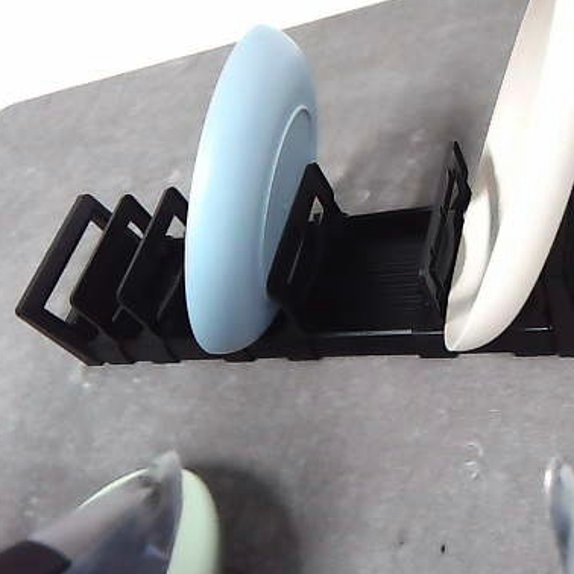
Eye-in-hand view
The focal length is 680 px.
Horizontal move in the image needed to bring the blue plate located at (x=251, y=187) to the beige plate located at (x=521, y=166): right.
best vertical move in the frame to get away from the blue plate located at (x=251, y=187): down
